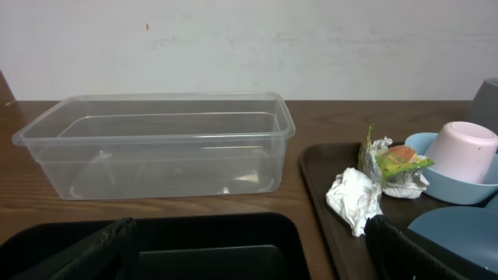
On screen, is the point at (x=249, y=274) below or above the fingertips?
Below
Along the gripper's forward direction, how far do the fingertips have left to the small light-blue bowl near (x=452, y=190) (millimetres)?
Around 174 mm
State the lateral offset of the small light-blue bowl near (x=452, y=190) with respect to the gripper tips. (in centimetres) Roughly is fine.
Right 24 cm
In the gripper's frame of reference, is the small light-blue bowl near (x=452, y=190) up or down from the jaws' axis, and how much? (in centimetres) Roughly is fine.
Down 11 cm
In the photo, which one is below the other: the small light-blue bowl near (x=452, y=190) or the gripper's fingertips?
The gripper's fingertips
